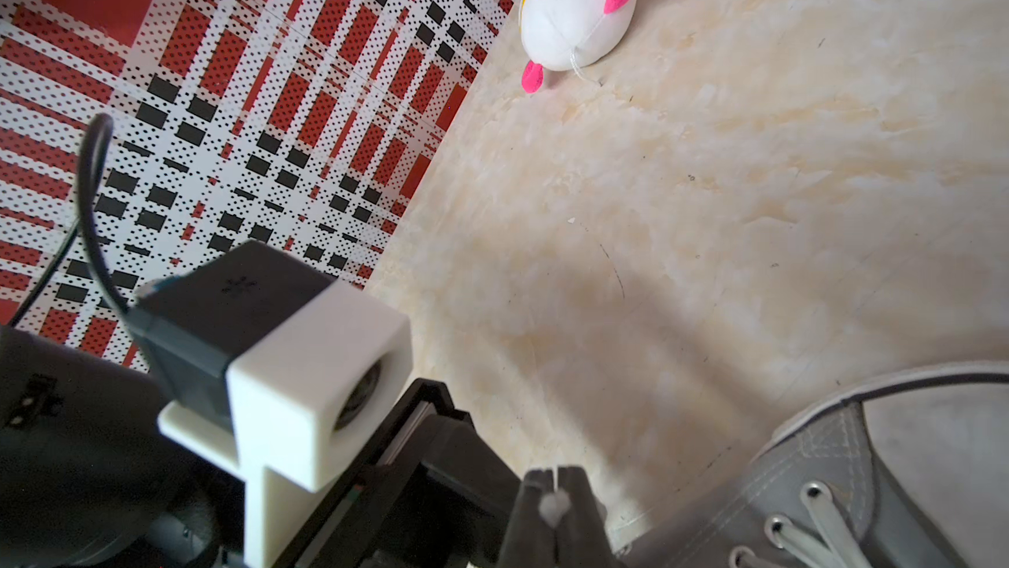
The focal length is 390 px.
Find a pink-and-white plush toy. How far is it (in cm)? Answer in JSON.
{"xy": [578, 2], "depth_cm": 29.9}
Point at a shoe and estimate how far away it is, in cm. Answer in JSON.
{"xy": [893, 478], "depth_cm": 11.8}
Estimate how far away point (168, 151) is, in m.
0.448
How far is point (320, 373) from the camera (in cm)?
7.6
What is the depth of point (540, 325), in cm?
29.9
